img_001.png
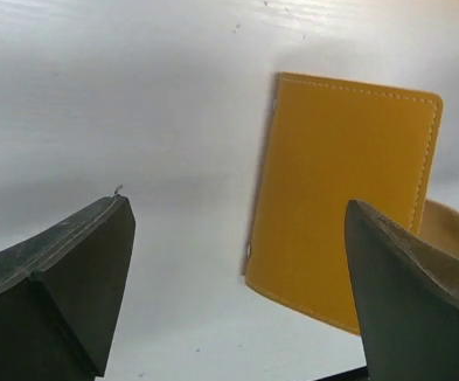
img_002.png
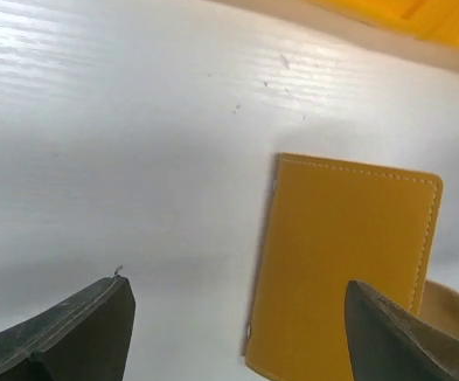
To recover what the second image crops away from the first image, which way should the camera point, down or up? Down
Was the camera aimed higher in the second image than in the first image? Yes
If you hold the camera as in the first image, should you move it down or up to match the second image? Up
